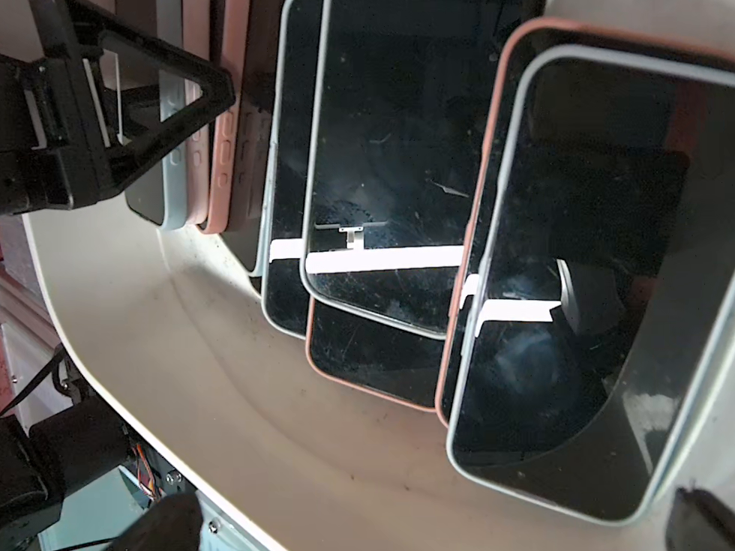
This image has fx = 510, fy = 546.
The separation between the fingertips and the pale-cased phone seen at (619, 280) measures 9.6 cm.
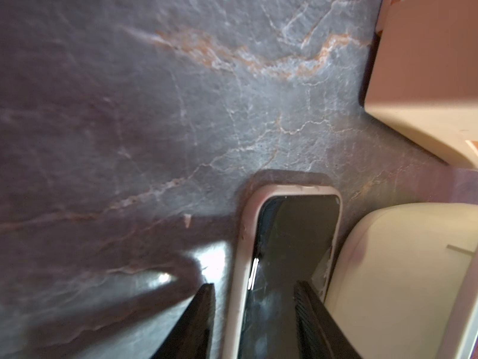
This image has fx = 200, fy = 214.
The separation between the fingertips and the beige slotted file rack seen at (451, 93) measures 13.5 cm.
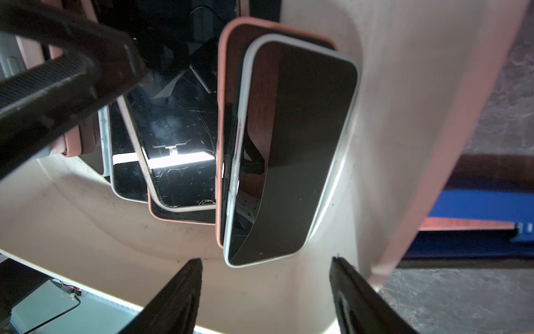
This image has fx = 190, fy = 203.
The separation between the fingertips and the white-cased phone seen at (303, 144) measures 7.7 cm.
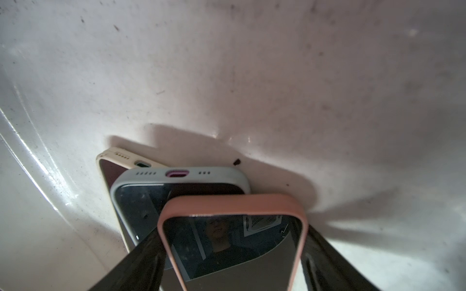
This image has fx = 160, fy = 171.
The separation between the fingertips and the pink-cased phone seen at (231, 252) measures 0.8 cm.
